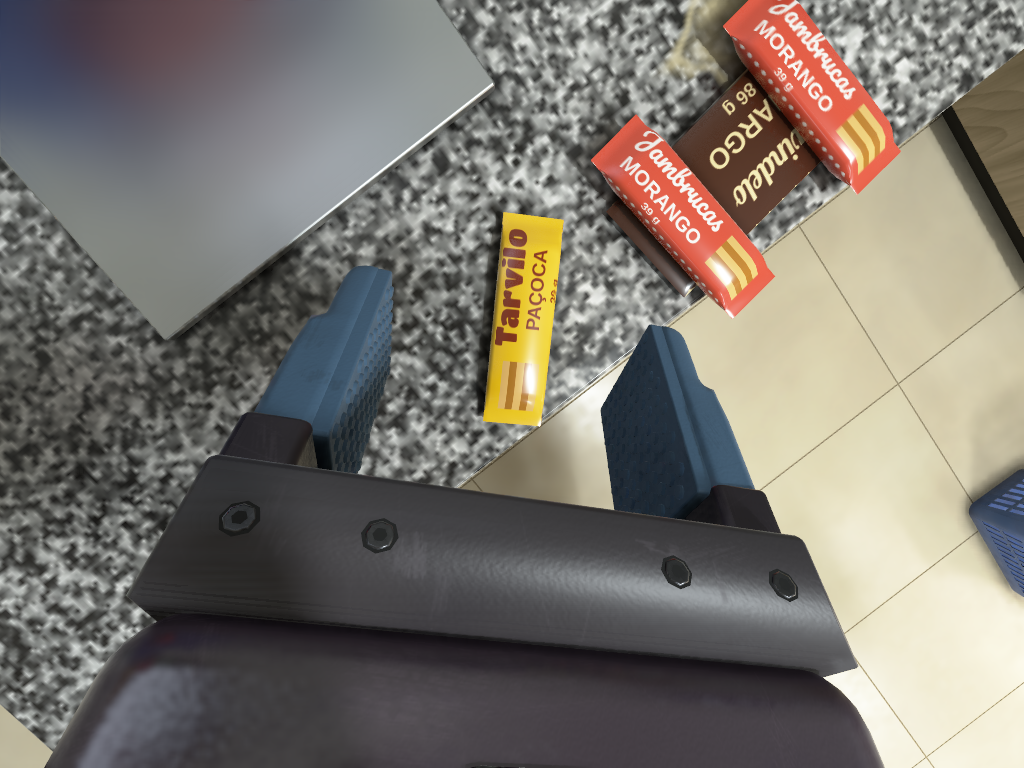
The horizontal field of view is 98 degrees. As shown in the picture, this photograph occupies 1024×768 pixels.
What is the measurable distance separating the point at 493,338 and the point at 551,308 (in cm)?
3.8

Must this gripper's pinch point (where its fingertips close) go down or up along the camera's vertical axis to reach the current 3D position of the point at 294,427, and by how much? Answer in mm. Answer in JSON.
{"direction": "down", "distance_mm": 17}

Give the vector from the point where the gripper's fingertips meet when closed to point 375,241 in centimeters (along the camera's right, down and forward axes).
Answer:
(-8.1, -7.5, 13.5)

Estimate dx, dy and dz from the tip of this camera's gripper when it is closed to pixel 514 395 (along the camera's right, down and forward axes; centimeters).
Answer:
(0.2, 1.7, 13.6)

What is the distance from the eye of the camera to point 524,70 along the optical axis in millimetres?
262

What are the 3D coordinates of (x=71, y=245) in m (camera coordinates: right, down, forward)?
(-0.249, -0.078, 0.253)

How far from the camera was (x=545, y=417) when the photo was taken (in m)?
0.29

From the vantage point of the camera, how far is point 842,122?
25.3 cm

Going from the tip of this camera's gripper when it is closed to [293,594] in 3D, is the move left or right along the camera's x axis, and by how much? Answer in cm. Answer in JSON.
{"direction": "left", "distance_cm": 2.6}

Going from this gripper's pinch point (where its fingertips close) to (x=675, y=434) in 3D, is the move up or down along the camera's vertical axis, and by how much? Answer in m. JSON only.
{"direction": "down", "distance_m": 0.021}

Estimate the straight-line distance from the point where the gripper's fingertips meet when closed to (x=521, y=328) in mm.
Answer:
134

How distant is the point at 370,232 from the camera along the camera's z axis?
0.27m

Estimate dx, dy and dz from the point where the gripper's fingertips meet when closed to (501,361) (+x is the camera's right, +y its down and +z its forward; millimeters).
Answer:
(-6, -3, 133)

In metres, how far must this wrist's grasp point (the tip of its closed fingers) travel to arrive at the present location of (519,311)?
0.13

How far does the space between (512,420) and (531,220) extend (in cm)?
12.0

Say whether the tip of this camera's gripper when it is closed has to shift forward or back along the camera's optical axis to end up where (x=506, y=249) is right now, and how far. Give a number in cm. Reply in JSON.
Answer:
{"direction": "forward", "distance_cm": 12.6}

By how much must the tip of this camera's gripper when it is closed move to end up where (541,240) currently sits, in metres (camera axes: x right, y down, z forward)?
(0.018, -0.073, 0.129)

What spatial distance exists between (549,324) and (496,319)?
31 millimetres

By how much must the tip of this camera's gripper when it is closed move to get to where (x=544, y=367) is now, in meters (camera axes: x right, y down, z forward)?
(0.020, 0.000, 0.135)

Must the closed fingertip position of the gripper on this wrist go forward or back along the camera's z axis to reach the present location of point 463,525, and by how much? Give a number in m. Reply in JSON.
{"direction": "back", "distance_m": 0.067}
